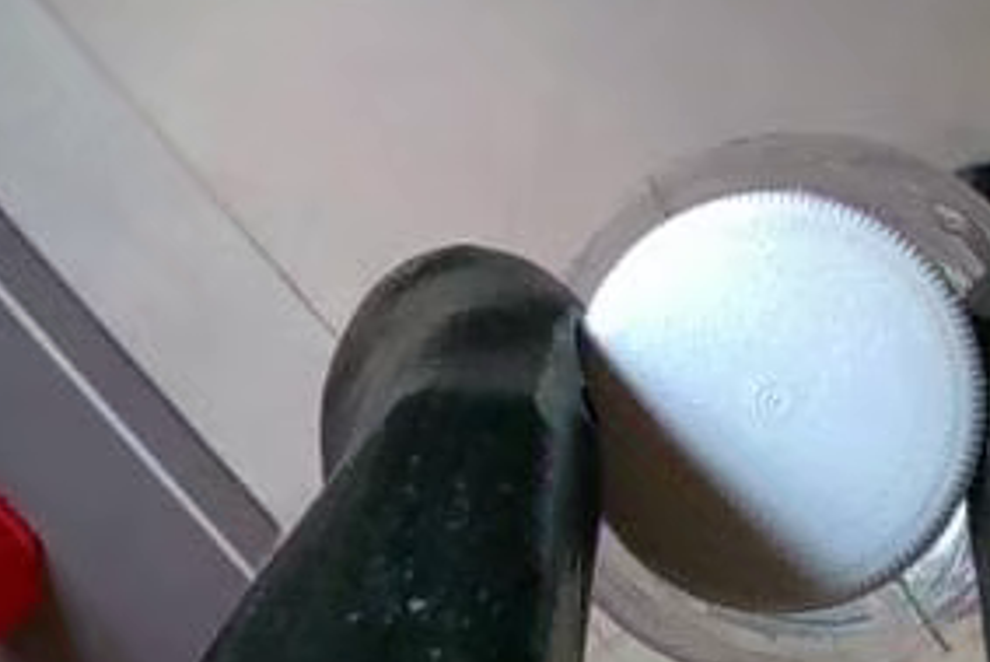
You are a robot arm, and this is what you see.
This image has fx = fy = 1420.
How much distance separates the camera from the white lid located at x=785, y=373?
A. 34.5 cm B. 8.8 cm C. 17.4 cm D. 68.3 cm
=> B
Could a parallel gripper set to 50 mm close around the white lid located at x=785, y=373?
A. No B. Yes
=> B
